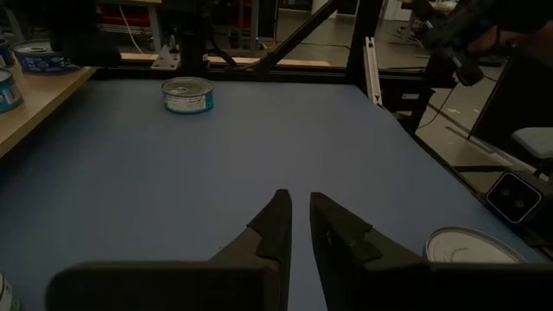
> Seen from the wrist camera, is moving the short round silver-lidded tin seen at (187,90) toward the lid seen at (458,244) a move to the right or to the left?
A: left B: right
B
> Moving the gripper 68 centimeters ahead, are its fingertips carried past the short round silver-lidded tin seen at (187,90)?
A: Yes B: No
A
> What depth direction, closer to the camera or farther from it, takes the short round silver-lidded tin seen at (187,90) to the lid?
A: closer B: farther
A
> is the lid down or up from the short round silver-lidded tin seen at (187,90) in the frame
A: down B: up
A
